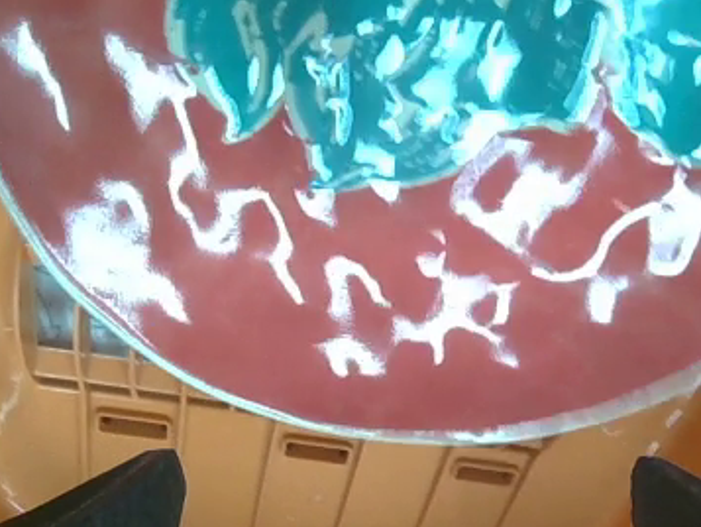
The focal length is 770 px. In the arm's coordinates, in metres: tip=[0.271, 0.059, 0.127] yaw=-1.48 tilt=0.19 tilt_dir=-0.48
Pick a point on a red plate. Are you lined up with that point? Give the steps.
Red plate: pixel (446, 193)
Where the gripper would land: (377, 249)
Error right in the picture ≈ 0.018 m
Error up in the picture ≈ 0.015 m
Picture right, in the arm's axes = (cos(yaw), sin(yaw)) = (cos(-1.48), sin(-1.48)) = (0.091, -0.996)
Picture up, in the arm's axes = (-sin(yaw), cos(yaw)) = (0.996, 0.091)
Move = error right * picture right + error up * picture up = 0.018 * (0.091, -0.996) + 0.015 * (0.996, 0.091) = (0.017, -0.017) m
Target = tip + move = (0.271, 0.059) + (0.017, -0.017) = (0.288, 0.042) m
Distance to move = sqrt(0.017^2 + (-0.017)^2) = 0.024 m
Lined up (within 0.02 m)? 0.024 >= 0.02, so no
